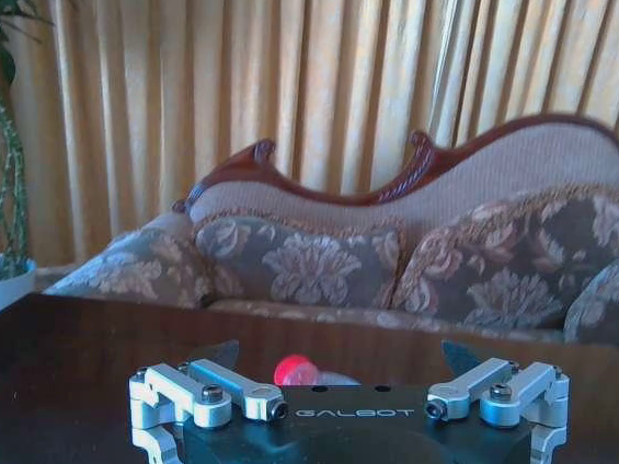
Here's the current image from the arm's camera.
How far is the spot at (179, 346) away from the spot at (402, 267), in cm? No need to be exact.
113 centimetres or so.
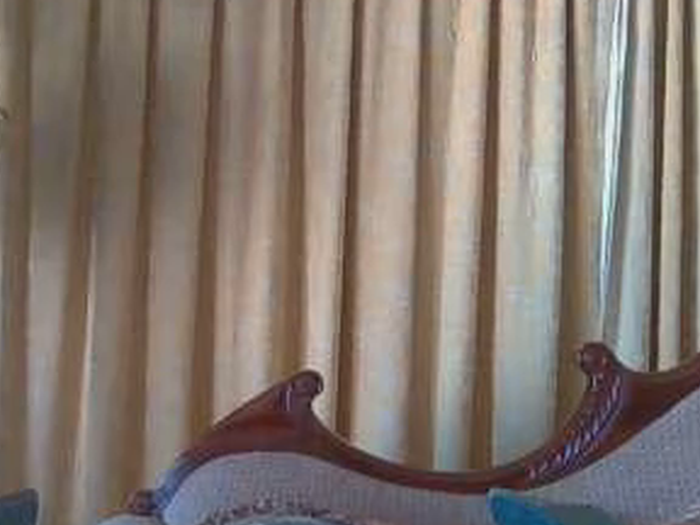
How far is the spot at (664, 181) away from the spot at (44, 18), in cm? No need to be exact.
163 centimetres or so.
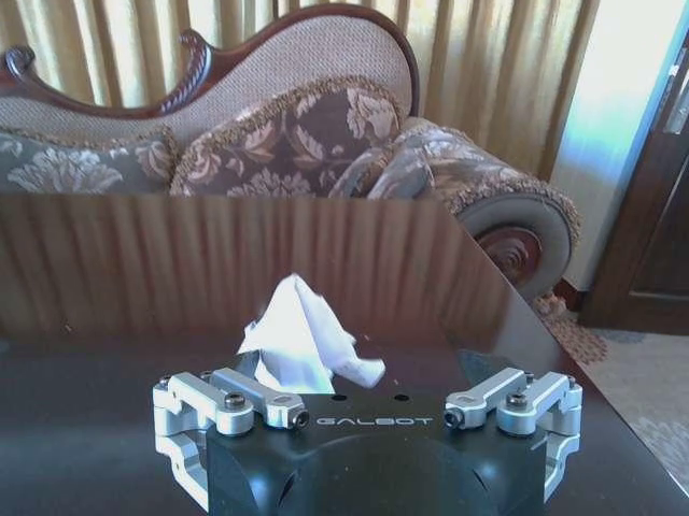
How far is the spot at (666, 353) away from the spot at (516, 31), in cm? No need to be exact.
157 centimetres or so.
